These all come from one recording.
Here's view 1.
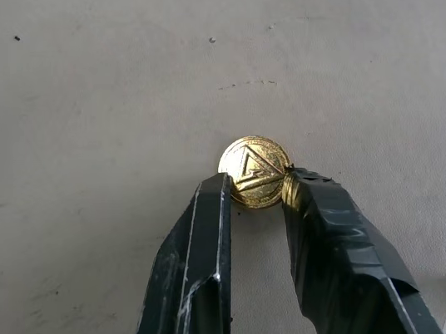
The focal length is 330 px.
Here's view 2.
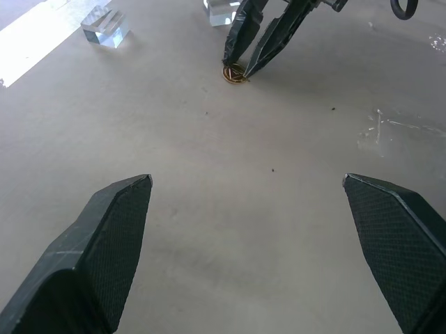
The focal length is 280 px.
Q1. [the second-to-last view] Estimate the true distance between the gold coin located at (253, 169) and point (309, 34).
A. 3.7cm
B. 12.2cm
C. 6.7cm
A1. C

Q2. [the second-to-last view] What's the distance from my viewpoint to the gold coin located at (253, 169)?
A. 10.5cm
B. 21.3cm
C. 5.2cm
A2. A

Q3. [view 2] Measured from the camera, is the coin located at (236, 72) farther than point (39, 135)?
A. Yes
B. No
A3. A

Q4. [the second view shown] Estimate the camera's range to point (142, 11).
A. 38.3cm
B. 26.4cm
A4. B

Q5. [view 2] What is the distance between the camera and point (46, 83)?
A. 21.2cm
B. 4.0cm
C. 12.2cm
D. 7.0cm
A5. A

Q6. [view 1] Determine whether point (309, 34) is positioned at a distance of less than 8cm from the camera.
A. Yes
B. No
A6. B

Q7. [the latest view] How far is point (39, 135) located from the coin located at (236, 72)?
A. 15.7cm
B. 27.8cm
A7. A

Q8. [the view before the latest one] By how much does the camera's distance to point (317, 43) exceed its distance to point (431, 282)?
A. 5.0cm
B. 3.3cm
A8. B

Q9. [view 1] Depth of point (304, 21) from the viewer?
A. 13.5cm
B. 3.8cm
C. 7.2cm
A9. A

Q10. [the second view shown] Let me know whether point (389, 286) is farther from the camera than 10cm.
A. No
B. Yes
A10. A

